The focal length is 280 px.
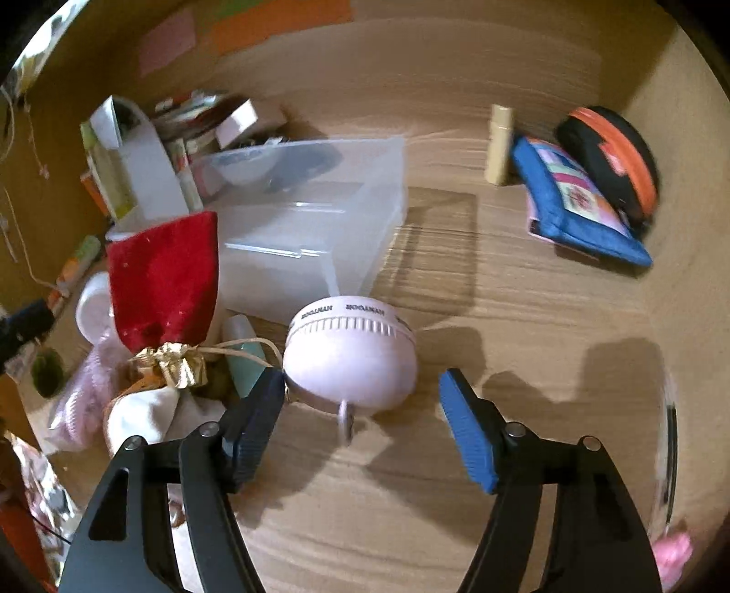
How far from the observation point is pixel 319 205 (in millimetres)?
288

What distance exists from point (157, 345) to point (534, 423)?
0.207 metres

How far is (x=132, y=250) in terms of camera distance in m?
0.118

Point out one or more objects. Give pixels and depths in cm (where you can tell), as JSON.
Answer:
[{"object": "clear bin", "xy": [315, 219]}, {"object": "pink round gadget", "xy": [351, 356], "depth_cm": 9.9}]

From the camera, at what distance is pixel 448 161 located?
13.10 inches

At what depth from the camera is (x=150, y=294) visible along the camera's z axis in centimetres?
12.0

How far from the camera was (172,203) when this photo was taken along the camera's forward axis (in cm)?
32.3

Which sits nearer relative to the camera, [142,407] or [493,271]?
[142,407]

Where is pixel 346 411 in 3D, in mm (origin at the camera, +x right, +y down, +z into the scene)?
(-6, 41, 102)

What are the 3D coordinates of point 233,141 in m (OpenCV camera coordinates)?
(-0.166, -0.211, 0.296)

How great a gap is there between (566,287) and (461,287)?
9.4cm

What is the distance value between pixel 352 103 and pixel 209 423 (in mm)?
377

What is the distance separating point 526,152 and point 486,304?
0.623 ft

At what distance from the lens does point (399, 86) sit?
271 mm

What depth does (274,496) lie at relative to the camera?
115 mm

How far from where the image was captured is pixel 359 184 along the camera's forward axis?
0.845 ft

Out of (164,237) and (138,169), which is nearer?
(164,237)

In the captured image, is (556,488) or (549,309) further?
(549,309)
